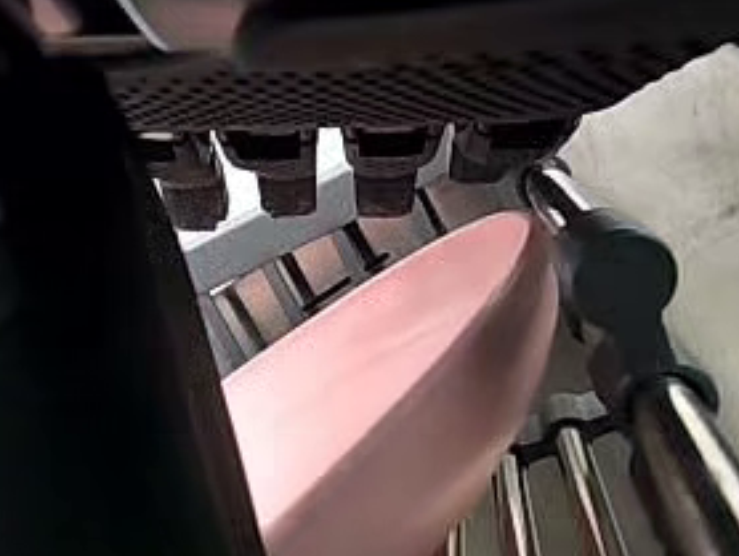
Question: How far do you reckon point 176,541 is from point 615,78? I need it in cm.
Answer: It comes to 5.5 cm.

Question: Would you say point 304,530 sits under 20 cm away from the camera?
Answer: yes

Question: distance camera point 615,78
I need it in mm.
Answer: Maybe 75 mm.

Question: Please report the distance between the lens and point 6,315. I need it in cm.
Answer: It's about 4.9 cm away.

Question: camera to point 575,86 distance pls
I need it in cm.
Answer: About 7.7 cm.

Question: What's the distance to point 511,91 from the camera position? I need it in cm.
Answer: It's 7.8 cm away.

